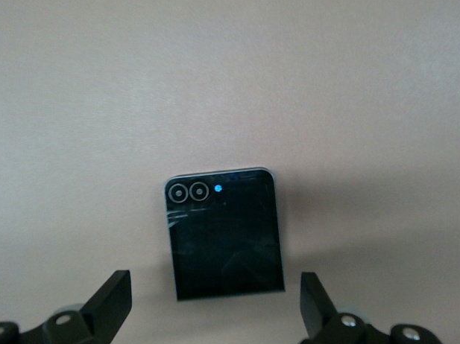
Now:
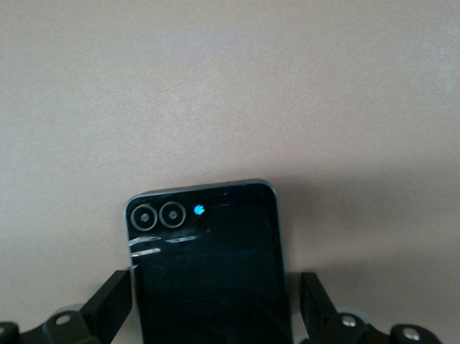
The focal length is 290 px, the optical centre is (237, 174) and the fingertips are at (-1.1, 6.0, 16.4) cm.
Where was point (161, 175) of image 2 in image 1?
[188, 163]
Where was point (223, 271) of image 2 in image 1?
[235, 234]
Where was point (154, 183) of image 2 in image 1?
[183, 169]
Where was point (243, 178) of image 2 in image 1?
[250, 166]
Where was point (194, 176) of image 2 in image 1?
[213, 165]
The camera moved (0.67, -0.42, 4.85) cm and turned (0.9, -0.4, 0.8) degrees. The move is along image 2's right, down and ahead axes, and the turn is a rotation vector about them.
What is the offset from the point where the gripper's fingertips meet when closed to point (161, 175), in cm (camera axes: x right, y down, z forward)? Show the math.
Match in image 1: (188, 163)
Lens distortion: small
Without the rotation = (188, 163) rotated by (-0.9, 0.4, -0.8) degrees = (190, 168)
Parallax in x = 190 − 161 = 29 px
Pixels from centre = 190 − 237 = -47 px
Depth = (focal length × move right − pixels from centre × move ahead) / parallax = (290 × 0.67 − (-47) × 4.85) / 29 = (194.3 − (-227.95)) / 29 = 422.25 / 29 = 14.6 cm
Right of the camera = (x − centre x) × depth / focal length = (161 − 237) × 14.6 / 290 = -3.8 cm
Down from the camera = (y − centre y) × depth / focal length = (175 − 174) × 14.6 / 290 = 0.1 cm
Offset = (right, down, depth) − fingertips = (-3.8, 0.1, 14.6) − (-1.1, 6.0, 16.4) = (-2.7, -5.9, -1.8) cm
Is that point where the fingertips would close? no
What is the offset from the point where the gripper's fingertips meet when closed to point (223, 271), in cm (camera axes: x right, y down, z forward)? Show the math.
Match in image 1: (235, 234)
Lens distortion: small
Without the rotation = (235, 234) rotated by (-0.9, 0.4, -0.8) degrees = (238, 239)
Parallax in y = 239 − 271 = -32 px
Pixels from centre = 239 − 174 = 65 px
Depth = (focal length × move down − pixels from centre × move ahead) / parallax = (290 × (-0.42) − 65 × 4.85) / (-32) = (-121.8 − 315.25) / (-32) = -437.05 / (-32) = 13.7 cm
Right of the camera = (x − centre x) × depth / focal length = (223 − 237) × 13.7 / 290 = -0.7 cm
Down from the camera = (y − centre y) × depth / focal length = (271 − 174) × 13.7 / 290 = 4.6 cm
Offset = (right, down, depth) − fingertips = (-0.7, 4.6, 13.7) − (-1.1, 6.0, 16.4) = (0.4, -1.4, -2.7) cm
Is that point where the fingertips would close? maybe
